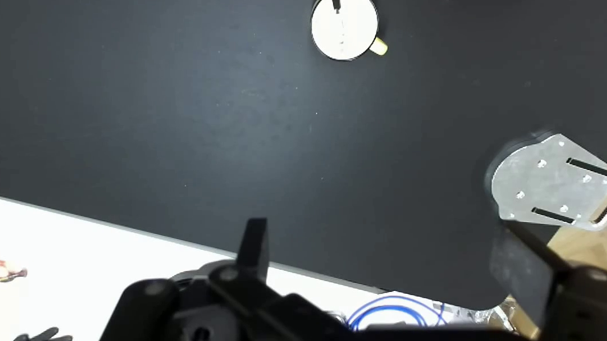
Looking at this photo, is the spot at (91,23) farther from the camera than the pen seen at (336,0)? True or false?
=> True
which one is more distant the spot at (441,26) or the spot at (594,146)
=> The spot at (594,146)
Tell me if the spot at (461,106) is farther away than the spot at (595,288). True or false?
=> True
